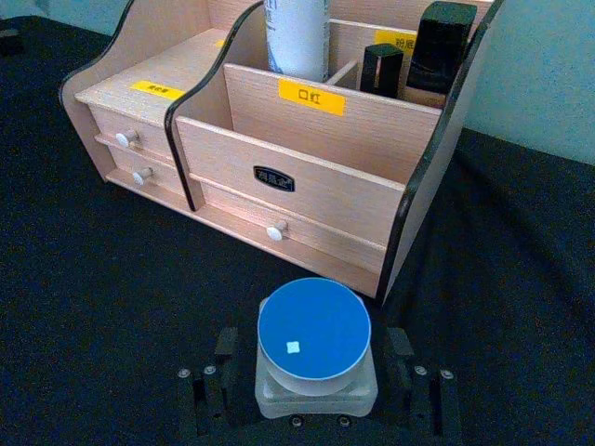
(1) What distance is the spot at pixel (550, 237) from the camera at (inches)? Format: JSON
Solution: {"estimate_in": 10.6}
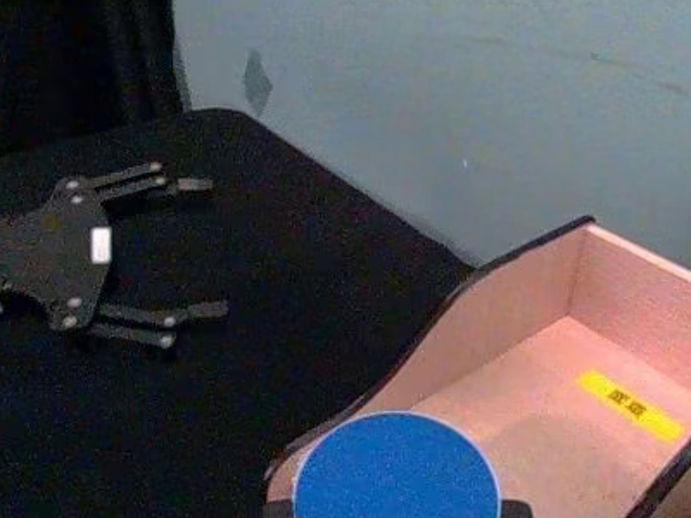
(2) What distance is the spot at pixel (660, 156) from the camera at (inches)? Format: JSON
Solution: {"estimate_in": 14.6}
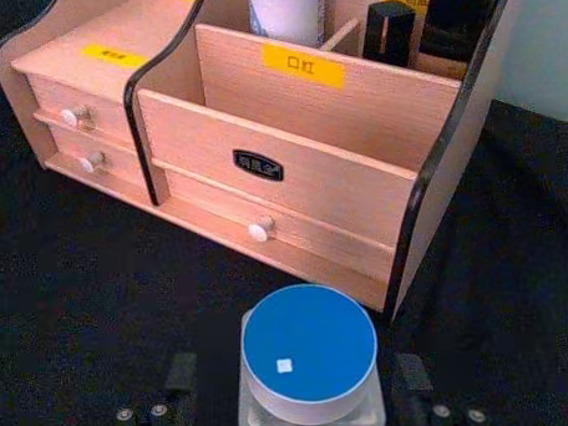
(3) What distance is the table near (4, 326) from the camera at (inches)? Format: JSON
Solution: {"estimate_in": 10.5}
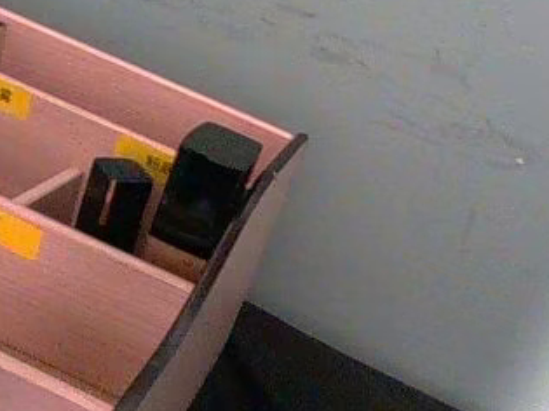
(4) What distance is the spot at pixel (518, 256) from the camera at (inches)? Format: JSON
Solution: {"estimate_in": 15.7}
